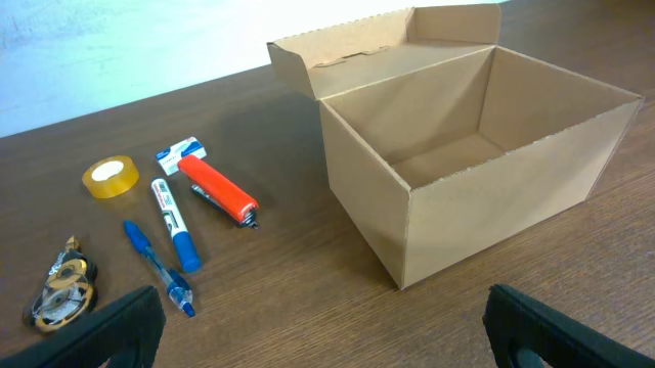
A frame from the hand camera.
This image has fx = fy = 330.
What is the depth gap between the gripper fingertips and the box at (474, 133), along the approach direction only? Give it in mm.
300 mm.

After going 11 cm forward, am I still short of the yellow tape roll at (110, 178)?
Yes.

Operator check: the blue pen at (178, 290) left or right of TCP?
Left.

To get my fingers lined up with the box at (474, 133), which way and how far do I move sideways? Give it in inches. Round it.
7 in to the right.

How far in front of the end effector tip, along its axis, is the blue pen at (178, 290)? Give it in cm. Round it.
13 cm.

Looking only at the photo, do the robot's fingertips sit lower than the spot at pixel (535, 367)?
No.

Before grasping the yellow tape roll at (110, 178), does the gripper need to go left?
Yes.

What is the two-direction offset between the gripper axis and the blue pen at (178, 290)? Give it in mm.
117 mm to the left; 117 mm down.

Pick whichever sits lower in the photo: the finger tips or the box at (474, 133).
The finger tips.

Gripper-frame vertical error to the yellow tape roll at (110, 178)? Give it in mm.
82 mm down.

